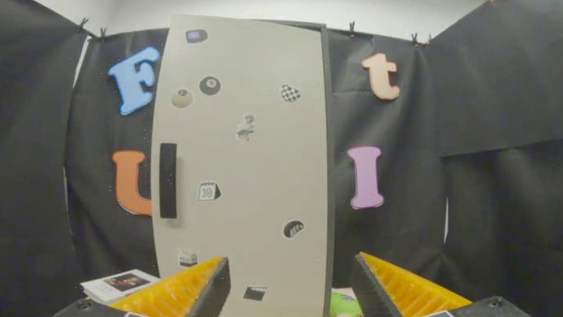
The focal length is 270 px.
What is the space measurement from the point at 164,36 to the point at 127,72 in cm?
26.9

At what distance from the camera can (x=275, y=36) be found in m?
0.537

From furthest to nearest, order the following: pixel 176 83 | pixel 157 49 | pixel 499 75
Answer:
pixel 157 49 > pixel 499 75 > pixel 176 83

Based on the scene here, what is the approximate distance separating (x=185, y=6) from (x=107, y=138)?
3.749 feet

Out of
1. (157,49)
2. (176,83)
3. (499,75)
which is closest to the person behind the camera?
(176,83)

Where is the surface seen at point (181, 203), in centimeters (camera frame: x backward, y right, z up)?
(-41.1, -16.5, -8.4)

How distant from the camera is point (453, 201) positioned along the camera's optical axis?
110.0cm

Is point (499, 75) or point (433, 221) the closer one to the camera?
point (499, 75)

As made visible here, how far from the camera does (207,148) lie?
1.457 ft

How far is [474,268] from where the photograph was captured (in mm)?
869

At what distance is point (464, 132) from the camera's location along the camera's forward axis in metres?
1.020

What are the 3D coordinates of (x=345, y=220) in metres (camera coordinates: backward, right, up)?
(-1.144, 0.289, -0.320)

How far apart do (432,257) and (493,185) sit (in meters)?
0.549

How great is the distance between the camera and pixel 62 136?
910mm

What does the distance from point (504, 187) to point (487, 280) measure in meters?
0.476

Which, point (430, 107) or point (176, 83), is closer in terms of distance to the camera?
point (176, 83)

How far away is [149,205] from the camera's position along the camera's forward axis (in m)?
0.993

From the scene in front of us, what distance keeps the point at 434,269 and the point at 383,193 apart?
586 mm

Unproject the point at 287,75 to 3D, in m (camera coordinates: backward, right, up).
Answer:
(-0.537, 0.012, 0.199)

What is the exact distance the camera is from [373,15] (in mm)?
1364

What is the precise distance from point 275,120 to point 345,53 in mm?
993

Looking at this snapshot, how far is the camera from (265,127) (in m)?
0.499

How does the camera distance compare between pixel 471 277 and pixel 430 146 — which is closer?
pixel 471 277
